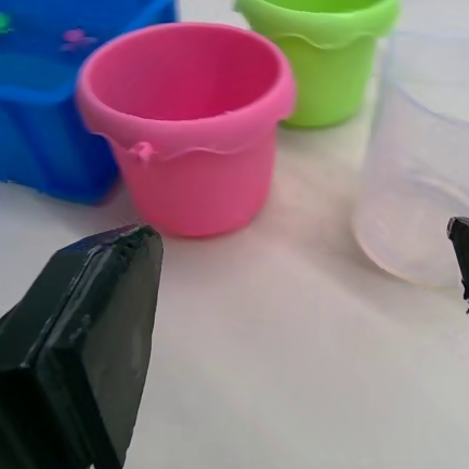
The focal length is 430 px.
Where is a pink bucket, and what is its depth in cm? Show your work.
Pixel: (180, 160)
Edge pixels: (89, 129), (275, 129)
Size in pixels = 275 - 89 = 186 px
Physical size ~ 8.9 cm
Depth = focal length * physical size / size in pixels = 430 * 8.9 / 186 = 20.6 cm
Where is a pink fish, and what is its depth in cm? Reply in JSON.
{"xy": [69, 38], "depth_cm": 36.7}
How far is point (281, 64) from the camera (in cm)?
22.6
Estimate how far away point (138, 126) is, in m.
0.19
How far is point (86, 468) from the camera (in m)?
0.06
